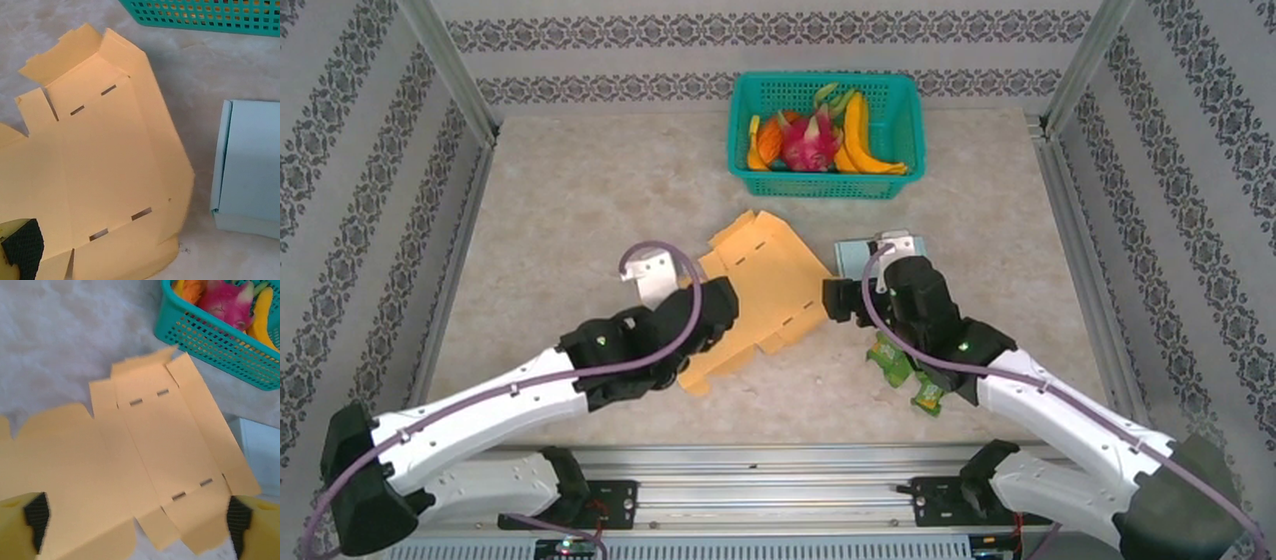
Query: From fingertips to the paper box at (x=86, y=166), what's the distance?
Result: 8.6 inches
